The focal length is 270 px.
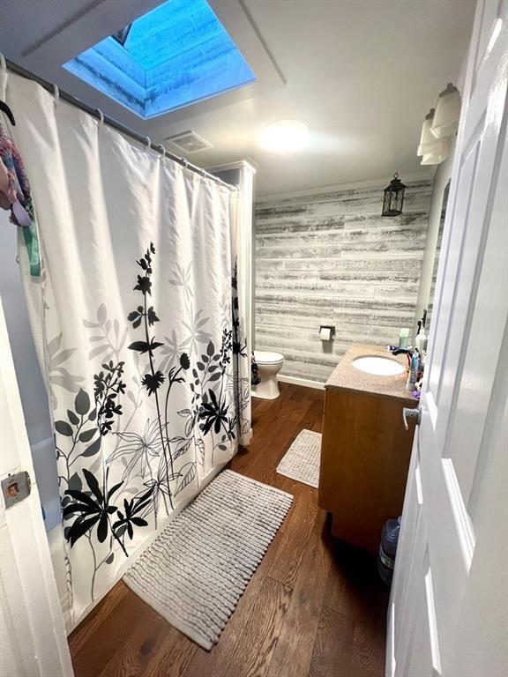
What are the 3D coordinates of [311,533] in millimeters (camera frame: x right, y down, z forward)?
(326, 1103, 1521)

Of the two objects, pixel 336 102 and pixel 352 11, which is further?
pixel 336 102

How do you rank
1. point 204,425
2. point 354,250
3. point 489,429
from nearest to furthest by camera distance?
point 489,429 < point 204,425 < point 354,250

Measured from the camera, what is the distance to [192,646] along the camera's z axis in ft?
3.46

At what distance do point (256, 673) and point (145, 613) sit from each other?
509 mm

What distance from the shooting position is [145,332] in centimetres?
129

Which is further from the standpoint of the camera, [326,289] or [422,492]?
[326,289]

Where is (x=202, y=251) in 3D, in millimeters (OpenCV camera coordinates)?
(-303, -510, 1581)

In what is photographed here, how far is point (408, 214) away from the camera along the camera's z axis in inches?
96.6

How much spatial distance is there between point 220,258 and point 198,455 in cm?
126

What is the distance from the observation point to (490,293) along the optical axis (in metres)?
0.40

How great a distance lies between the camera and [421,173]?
2322 mm

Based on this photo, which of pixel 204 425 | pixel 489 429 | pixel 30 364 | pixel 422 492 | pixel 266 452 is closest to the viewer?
pixel 489 429

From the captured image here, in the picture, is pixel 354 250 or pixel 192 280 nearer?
pixel 192 280

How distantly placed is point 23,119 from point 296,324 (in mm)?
2722

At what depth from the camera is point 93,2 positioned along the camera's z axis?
0.91 m

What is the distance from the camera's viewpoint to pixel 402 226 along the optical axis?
250cm

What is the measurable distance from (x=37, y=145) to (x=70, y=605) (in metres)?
1.67

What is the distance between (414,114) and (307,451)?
2.33m

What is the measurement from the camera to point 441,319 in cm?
76

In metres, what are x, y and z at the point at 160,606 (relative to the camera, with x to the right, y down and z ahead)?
(-0.41, 1.18, 1.18)

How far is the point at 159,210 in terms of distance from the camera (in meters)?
1.31

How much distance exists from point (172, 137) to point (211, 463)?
2194 millimetres
